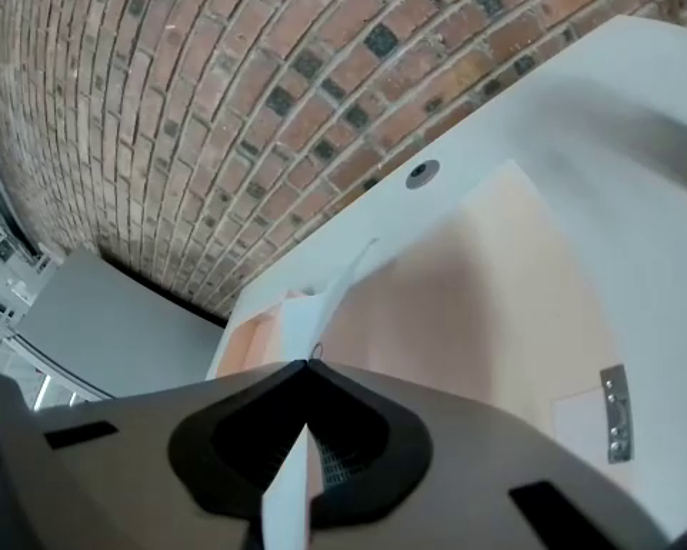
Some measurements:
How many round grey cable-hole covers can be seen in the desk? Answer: One
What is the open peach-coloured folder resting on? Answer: The folder is resting on a white desk.
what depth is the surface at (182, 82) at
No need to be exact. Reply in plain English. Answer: The surface at (182, 82) is at a depth of 24 cm.
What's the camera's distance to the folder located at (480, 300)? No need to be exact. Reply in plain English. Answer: From the lens, the folder located at (480, 300) is about 16 cm away.
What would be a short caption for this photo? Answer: Gripper over a folder on a white desk
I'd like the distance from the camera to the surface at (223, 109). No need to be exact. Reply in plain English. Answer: Along the camera's viewing axis, the surface at (223, 109) is 29 cm out.
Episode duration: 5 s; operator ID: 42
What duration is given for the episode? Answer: The episode duration is given as 5 s.
